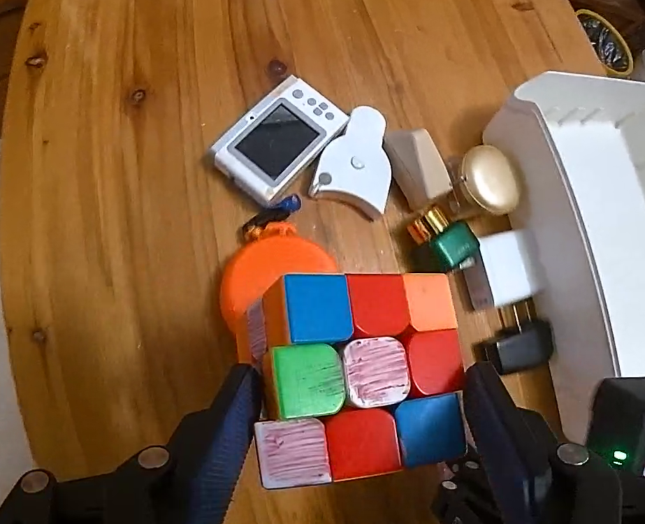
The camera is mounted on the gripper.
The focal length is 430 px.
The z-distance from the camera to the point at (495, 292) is 29.2 centimeters.
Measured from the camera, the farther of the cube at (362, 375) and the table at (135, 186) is the table.
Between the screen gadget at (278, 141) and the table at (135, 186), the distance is 10.8 centimeters.
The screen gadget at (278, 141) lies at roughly 28.7 centimeters from the camera.
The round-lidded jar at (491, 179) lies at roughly 29.3 centimeters from the camera.
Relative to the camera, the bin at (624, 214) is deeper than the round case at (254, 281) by 13.0 centimeters.
